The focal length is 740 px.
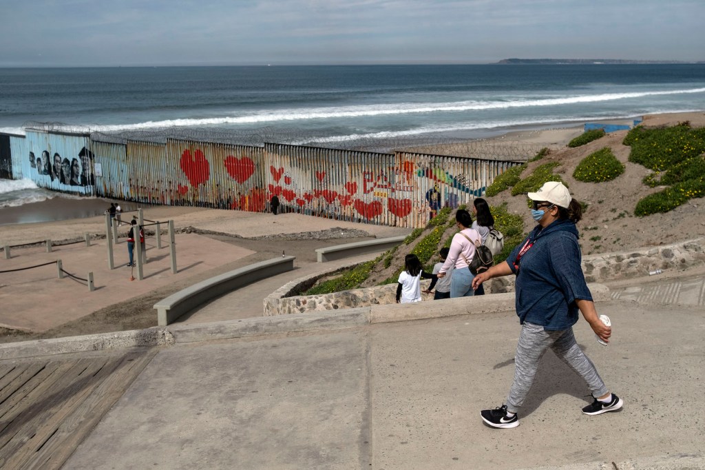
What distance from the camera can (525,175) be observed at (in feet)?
46.5

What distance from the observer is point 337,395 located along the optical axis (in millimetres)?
5785

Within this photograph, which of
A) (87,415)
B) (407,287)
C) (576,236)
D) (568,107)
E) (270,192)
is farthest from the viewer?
(568,107)

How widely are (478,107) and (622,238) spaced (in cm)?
6752

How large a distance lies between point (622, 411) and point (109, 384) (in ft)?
13.8

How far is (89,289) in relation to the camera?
595 inches

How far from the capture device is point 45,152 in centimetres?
3419

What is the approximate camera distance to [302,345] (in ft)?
22.8

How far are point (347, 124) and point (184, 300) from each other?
4904cm

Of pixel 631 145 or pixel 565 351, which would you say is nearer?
pixel 565 351

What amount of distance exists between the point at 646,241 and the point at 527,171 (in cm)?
464

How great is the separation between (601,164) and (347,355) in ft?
25.4

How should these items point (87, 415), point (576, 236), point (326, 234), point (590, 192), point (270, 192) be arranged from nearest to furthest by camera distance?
point (576, 236), point (87, 415), point (590, 192), point (326, 234), point (270, 192)

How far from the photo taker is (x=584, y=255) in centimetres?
910

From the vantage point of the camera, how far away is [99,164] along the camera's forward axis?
105 feet

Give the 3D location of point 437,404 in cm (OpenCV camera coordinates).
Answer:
(62, 124, 541)

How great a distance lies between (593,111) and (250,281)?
6027 centimetres

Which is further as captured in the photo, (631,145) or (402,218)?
(402,218)

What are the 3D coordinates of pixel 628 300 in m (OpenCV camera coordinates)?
(2.82, 0.67, 7.56)

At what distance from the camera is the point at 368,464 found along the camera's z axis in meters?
4.72

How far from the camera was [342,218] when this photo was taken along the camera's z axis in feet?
79.9

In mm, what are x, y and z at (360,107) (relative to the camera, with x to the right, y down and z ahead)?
(836, -13416, 78000)

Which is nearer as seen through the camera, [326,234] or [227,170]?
[326,234]
